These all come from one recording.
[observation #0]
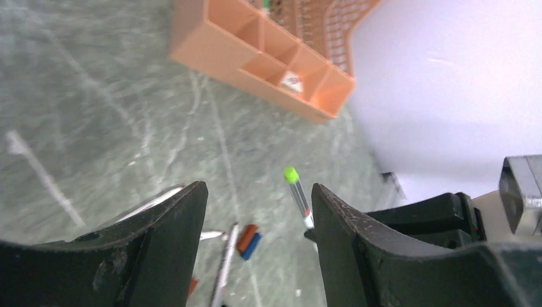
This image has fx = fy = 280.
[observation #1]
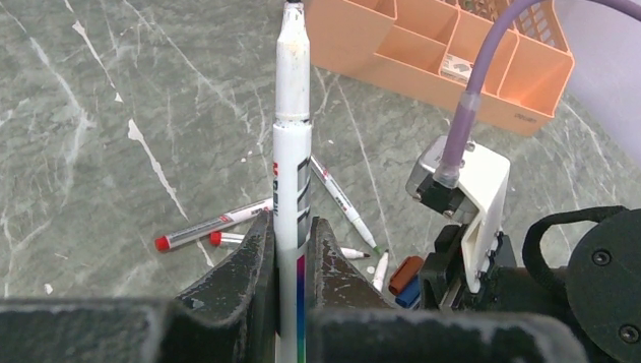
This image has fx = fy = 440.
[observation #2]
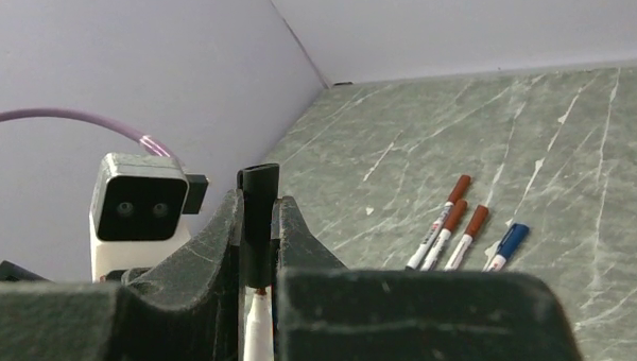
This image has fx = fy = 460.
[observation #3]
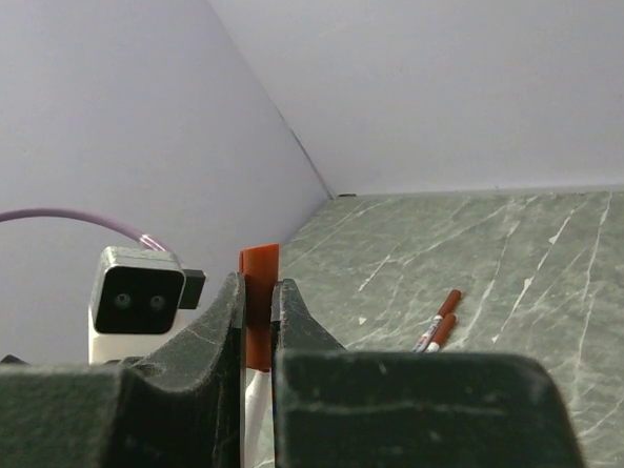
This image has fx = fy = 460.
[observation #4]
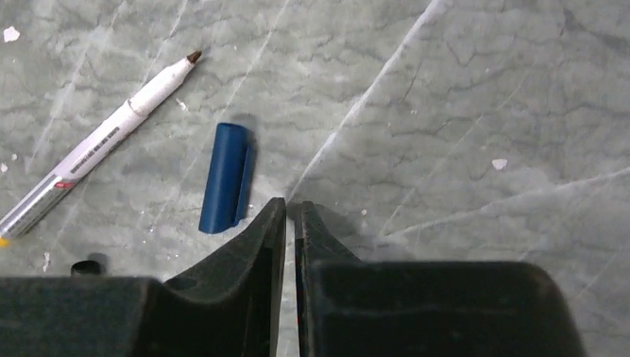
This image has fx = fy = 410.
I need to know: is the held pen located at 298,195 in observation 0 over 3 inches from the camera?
yes

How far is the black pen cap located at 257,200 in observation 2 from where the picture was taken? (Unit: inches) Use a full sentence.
In camera coordinates, the black pen cap located at 257,200 in observation 2 has a depth of 5.7 inches.

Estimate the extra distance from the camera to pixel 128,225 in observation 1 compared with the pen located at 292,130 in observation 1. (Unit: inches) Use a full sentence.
Along the optical axis, pixel 128,225 in observation 1 is offset behind the pen located at 292,130 in observation 1 by 8.4 inches.

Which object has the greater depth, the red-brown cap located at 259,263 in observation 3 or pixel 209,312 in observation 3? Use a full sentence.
Between the red-brown cap located at 259,263 in observation 3 and pixel 209,312 in observation 3, the one lying at greater depth is the red-brown cap located at 259,263 in observation 3.

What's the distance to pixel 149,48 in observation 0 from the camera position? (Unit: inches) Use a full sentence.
The camera depth at pixel 149,48 in observation 0 is 13.2 inches.

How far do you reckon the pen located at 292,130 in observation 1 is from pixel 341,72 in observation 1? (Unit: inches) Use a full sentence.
Measured point to point, the pen located at 292,130 in observation 1 and pixel 341,72 in observation 1 are 15.5 inches apart.

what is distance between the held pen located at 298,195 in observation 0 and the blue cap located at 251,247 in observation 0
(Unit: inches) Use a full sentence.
The straight-line distance between the held pen located at 298,195 in observation 0 and the blue cap located at 251,247 in observation 0 is 7.2 inches.

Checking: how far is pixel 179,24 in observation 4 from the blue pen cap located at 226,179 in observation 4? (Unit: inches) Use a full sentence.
Pixel 179,24 in observation 4 and the blue pen cap located at 226,179 in observation 4 are 2.4 inches apart.

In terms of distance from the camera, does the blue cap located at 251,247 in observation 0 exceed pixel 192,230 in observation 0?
yes

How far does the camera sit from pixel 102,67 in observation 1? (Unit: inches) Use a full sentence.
Pixel 102,67 in observation 1 lies at roughly 14.8 inches from the camera.

